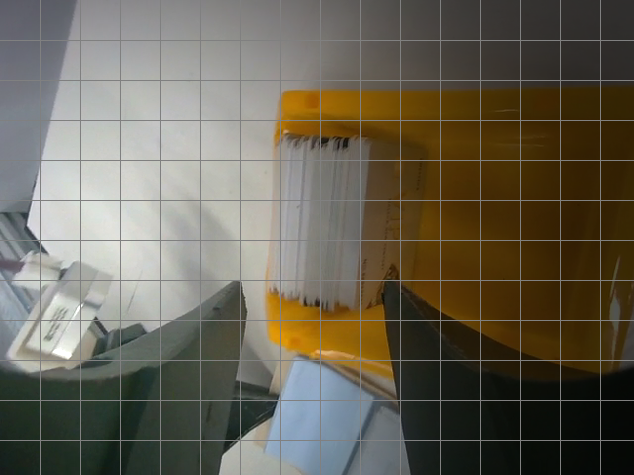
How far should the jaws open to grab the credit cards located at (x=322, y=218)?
8.4 centimeters
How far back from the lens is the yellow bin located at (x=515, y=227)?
19.9 centimeters
